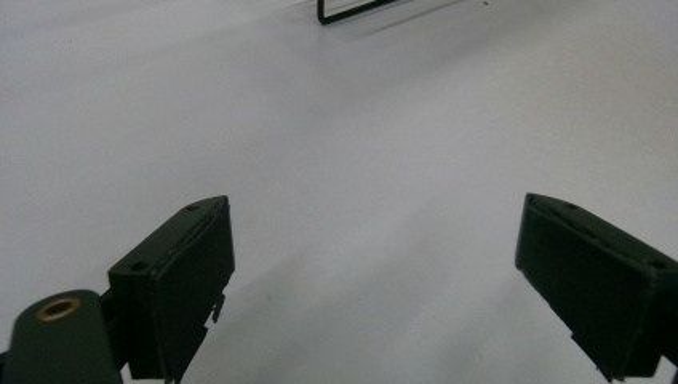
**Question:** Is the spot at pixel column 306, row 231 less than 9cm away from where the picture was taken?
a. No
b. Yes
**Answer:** a. No

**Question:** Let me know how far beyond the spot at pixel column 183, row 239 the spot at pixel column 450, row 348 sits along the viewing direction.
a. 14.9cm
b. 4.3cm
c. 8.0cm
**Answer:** b. 4.3cm

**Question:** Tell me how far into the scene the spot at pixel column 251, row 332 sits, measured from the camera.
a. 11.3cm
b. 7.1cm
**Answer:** a. 11.3cm

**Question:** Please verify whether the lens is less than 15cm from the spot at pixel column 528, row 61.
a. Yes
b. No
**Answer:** b. No

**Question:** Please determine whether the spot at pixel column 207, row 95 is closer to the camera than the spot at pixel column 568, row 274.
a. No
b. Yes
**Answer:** a. No

